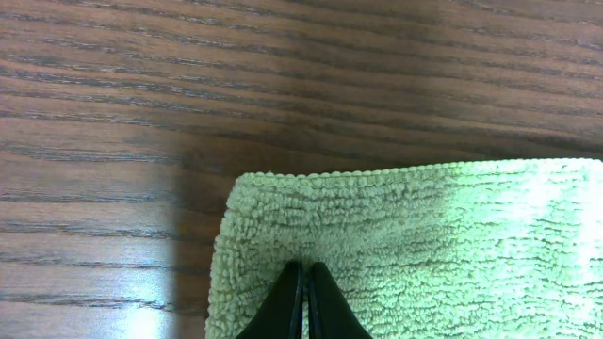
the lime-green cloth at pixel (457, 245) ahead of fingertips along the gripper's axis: 0.009 m
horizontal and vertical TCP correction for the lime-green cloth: right by 0.052 m and up by 0.006 m
